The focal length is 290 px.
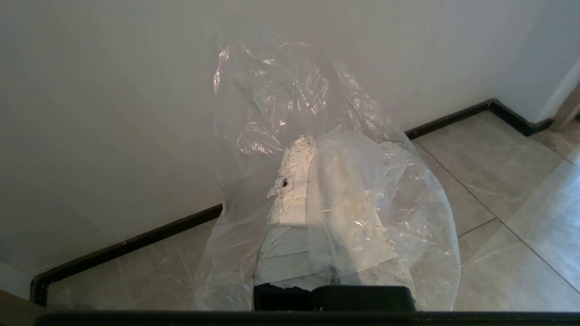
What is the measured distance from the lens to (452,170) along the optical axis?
3.147ft

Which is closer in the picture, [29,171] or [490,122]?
[29,171]

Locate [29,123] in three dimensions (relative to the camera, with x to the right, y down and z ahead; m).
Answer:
(-0.468, -0.073, 0.523)

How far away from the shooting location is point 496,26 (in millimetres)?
854

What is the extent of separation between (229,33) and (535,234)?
930 millimetres

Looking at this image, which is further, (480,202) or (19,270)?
(480,202)

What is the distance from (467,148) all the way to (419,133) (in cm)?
16.6

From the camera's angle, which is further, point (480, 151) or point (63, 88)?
point (480, 151)

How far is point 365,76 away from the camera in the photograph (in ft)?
2.552

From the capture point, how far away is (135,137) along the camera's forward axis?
627 millimetres

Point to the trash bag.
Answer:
(272, 104)

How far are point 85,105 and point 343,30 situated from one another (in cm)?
54.6

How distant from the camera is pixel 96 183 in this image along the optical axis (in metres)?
0.660

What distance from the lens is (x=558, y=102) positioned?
978 mm

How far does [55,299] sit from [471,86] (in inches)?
55.53

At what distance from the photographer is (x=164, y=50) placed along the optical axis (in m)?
0.534

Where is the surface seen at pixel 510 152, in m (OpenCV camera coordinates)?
(0.749, -0.039, 0.994)

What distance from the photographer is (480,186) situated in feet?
2.986
